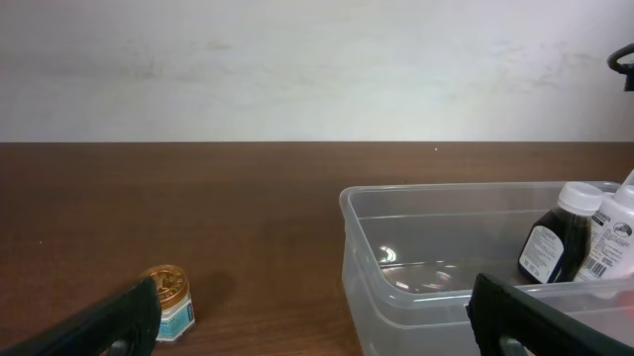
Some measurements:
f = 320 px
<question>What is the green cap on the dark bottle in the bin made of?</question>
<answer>The cap on the dark bottle is white rather than green, and it looks like plastic.</answer>
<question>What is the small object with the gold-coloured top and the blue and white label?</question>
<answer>It is a small jar with a lid.</answer>
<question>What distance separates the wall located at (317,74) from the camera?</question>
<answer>0.582 meters</answer>
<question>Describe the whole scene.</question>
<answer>A clear plastic bin sits on the right side of a dark brown wooden surface, with a few bottles gathered at its right end. A small jar with a gold-coloured lid stands by itself to the left. Black gripper fingers reach in from the bottom edge, and a pale wall fills the background.</answer>
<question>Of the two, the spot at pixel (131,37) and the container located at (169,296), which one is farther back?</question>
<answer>the spot at pixel (131,37)</answer>
